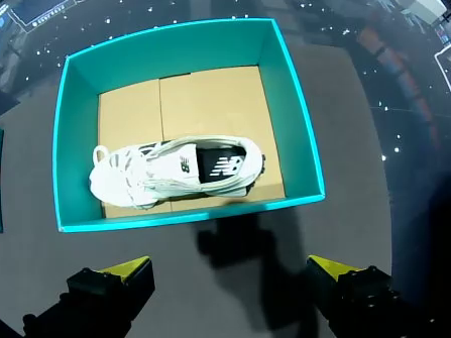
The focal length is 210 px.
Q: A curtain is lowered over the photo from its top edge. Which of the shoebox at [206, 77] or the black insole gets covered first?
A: the shoebox
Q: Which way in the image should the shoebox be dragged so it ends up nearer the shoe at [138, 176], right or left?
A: left
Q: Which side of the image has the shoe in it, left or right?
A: left
